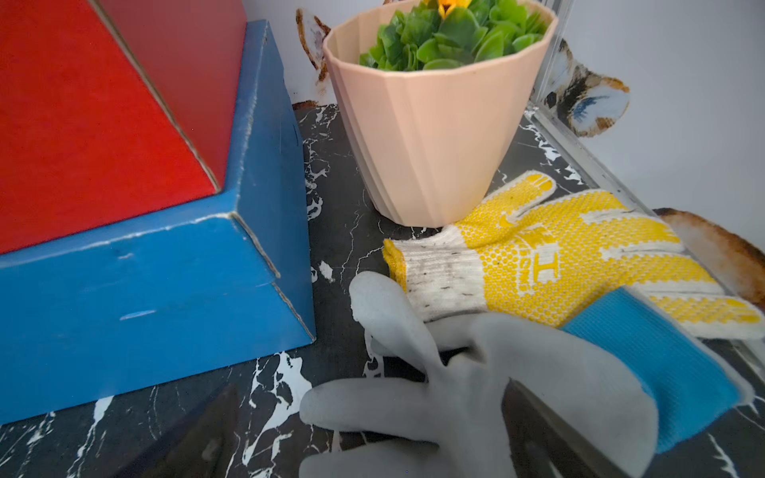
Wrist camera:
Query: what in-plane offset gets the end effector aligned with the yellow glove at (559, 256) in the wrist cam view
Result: 12.4 cm to the right and 0.0 cm up should do it.
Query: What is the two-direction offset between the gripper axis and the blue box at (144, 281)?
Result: To line the gripper up with the blue box at (144, 281) in its own frame, it should move 8.8 cm to the left and 2.9 cm up.
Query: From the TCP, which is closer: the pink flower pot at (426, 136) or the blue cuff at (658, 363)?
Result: That's the pink flower pot.
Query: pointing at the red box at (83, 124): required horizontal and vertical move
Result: Move 7.6 cm to the left and 8.3 cm up.
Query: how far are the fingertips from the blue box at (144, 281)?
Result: approx 9.5 cm
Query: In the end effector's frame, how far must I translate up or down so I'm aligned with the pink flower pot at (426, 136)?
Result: The up/down offset of the pink flower pot at (426, 136) from the tool axis, in the gripper's frame, is 7.1 cm up.
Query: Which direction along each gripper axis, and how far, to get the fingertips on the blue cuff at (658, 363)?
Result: The fingertips will meet the blue cuff at (658, 363) after a gripper-frame move of 14.4 cm to the right, 2.3 cm down and 3.3 cm forward.
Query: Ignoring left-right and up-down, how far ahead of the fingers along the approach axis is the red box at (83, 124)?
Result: 1.2 cm or so.
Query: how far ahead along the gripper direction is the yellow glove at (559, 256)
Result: 9.4 cm more.
